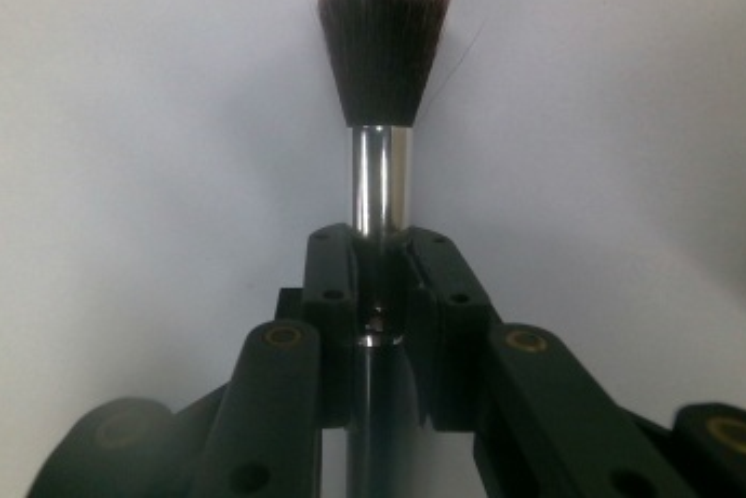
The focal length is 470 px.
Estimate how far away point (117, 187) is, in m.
0.125
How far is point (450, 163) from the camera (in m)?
0.110
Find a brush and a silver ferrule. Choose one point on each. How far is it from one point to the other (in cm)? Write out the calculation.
Brush: pixel (381, 14), depth ≈ 7.4 cm
Silver ferrule: pixel (381, 143), depth ≈ 8.1 cm
Gap in the image plane ≈ 1.9 cm
Depth gap = 8.1 - 7.4 = 0.7 cm
Total distance = √(gap in the image plane² + depth gap²) = √(1.9² + 0.7²) = 2.0 cm
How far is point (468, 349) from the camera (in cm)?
7.1
